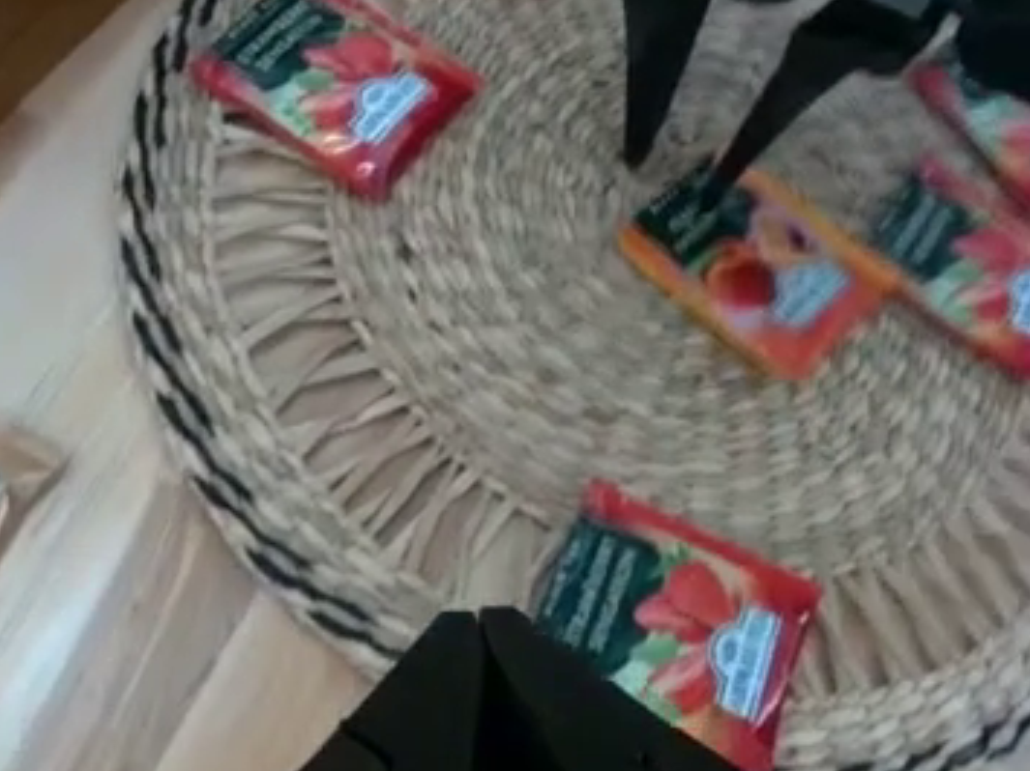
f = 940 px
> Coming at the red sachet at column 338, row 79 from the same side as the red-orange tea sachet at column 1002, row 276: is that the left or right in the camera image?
right
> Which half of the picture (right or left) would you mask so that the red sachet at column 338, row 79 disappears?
left
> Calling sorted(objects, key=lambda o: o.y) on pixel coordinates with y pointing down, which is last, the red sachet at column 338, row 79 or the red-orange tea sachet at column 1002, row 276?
the red-orange tea sachet
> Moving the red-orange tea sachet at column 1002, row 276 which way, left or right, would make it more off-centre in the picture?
right
